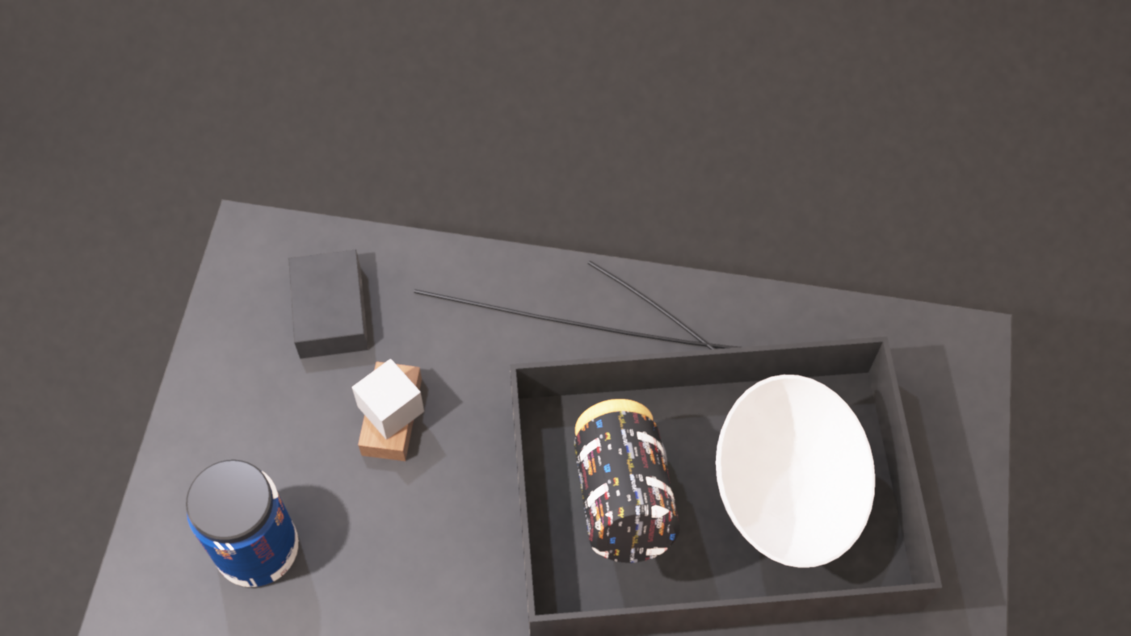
**The jar at (624, 482) and point (344, 251): which one is nearer to the camera?**
jar at (624, 482)

**Next: point (423, 164) or point (620, 516), which is closer to the camera?**
point (620, 516)

**Depth estimate for the bowl at (796, 470), please. Measure in cm. Leave out the unit.**
135

**Estimate depth: the block at (388, 399). Measure in cm. Leave out the unit.**
136

**Depth estimate for point (690, 501), please. Measure in cm. Leave out the unit.**
139

**How distant is the bowl at (796, 470) from point (423, 164)? Measure in cm. Leave out the unit.**
124

**Let me know whether point (603, 632) is farther from the camera than 73 centimetres.**
Yes

